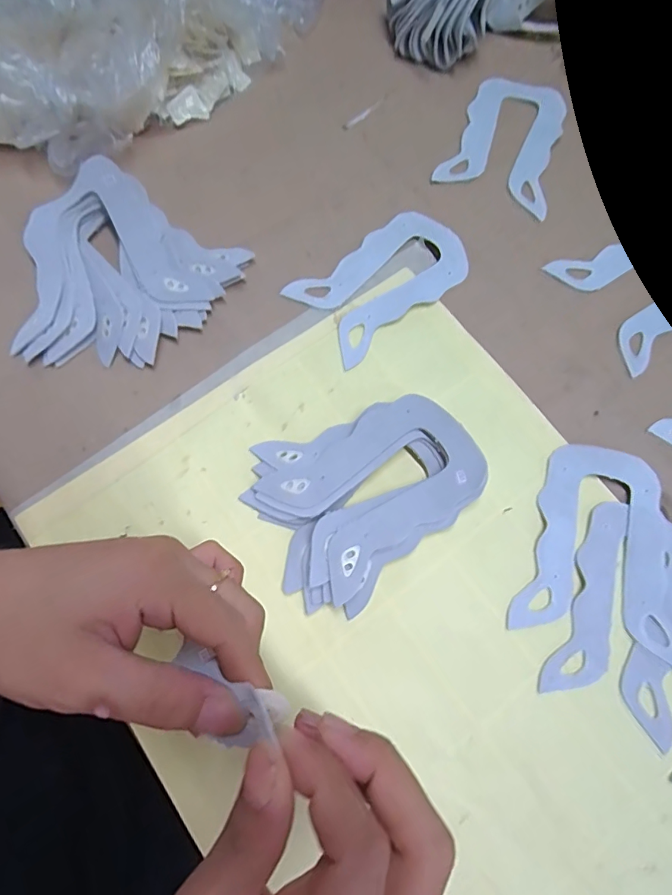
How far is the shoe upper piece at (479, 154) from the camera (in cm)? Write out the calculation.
Edges: (556, 90), (515, 202)
Actual size ≈ 9.7 cm
Size in the image = √((556 − 515)² + (202 − 90)²) = 119 px
Focal length ≈ 460 px
Distance = focal length × actual size / size in the image = 460 × 9.7 / 119 = 37.5 cm
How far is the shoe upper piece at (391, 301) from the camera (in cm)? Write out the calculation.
Edges: (338, 336), (459, 238)
Actual size ≈ 11.4 cm
Size in the image = √((459 − 338)² + (336 − 238)²) = 156 px
Distance = focal length × actual size / size in the image = 460 × 11.4 / 156 = 33.6 cm
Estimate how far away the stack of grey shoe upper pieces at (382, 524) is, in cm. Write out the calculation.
Edges: (285, 560), (487, 466)
Actual size ≈ 13.9 cm
Size in the image = √((487 − 285)² + (560 − 466)²) = 223 px
Distance = focal length × actual size / size in the image = 460 × 13.9 / 223 = 28.7 cm
